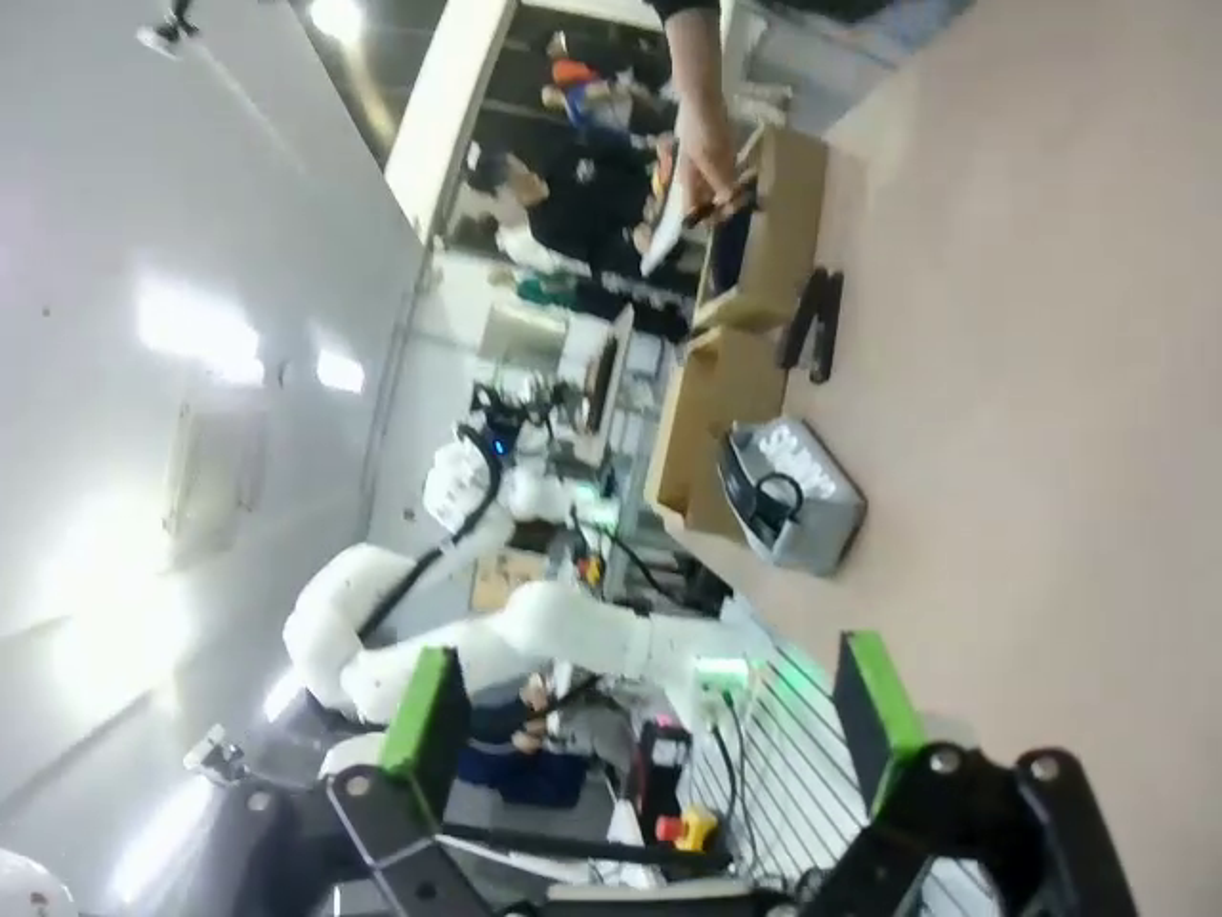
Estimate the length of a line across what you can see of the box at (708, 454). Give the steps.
Real size ≈ 23.4 cm
Opposite edges: (688, 530), (742, 333)
Apparent size = √((742 − 688)² + (530 − 333)²) = 204 px
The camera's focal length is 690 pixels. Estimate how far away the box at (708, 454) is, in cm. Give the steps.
Depth = focal length × real size ÷ apparent size = 690 × 23.4 ÷ 204 = 79.1 cm
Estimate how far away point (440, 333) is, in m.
5.37
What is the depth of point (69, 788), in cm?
176.5
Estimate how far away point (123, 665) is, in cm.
218.4
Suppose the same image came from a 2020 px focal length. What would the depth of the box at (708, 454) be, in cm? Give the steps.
Depth = focal length × real size ÷ apparent size = 2020 × 23.4 ÷ 204 = 231.7 cm
